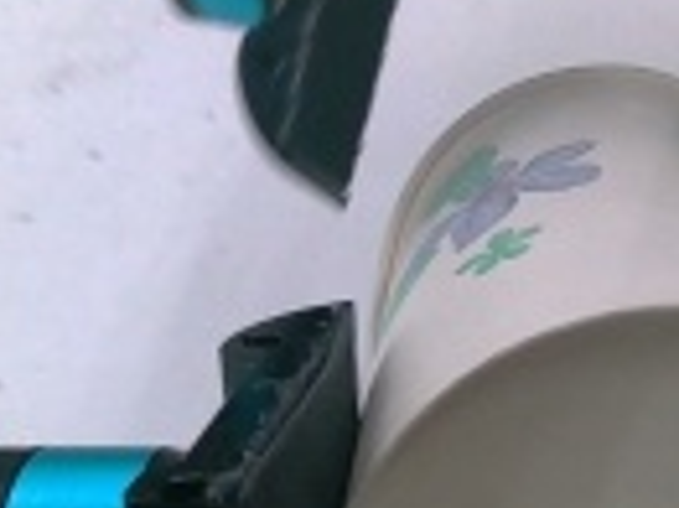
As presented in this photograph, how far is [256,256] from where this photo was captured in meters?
0.29

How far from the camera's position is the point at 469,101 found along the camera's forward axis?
33.8 cm

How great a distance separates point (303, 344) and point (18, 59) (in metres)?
0.28

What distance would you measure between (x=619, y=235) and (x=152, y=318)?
7.96 inches

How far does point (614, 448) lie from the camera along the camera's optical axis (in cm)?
7.7

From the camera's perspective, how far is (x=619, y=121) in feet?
0.39

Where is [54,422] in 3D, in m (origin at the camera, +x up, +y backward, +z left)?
(-0.037, -0.258, 0.060)

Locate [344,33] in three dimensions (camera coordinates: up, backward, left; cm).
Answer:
(2.5, -13.7, -0.1)

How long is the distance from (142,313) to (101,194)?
45mm

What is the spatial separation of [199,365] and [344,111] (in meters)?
0.14

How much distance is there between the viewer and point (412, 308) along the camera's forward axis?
102mm

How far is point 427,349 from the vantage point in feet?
0.29

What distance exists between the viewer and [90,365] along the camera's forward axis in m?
0.27

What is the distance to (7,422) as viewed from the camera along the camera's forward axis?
25.9 cm

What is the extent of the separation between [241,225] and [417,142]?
0.06m

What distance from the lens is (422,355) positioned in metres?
0.09

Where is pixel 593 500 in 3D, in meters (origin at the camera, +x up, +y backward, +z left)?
(-0.018, -0.078, -0.018)
